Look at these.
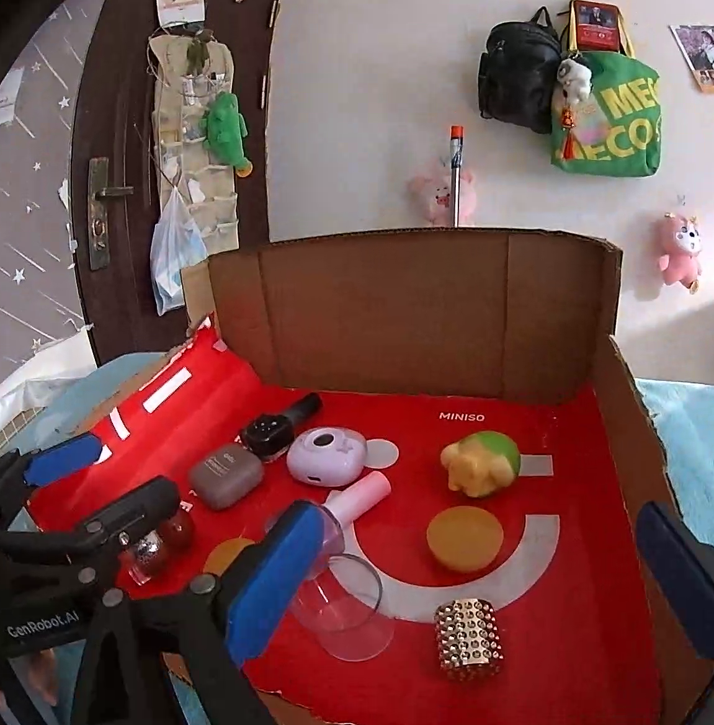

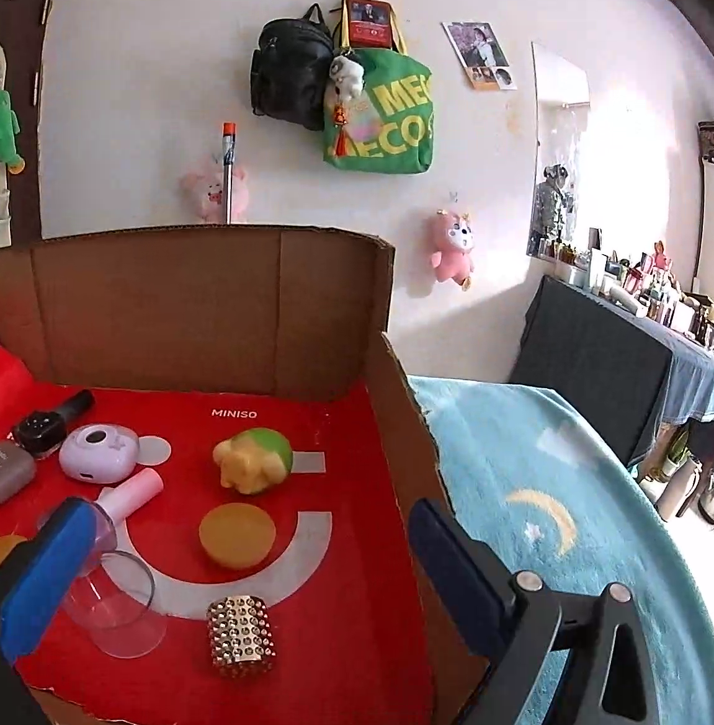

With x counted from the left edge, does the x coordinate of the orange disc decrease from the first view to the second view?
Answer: yes
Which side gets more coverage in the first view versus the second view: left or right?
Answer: left
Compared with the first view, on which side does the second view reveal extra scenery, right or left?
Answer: right
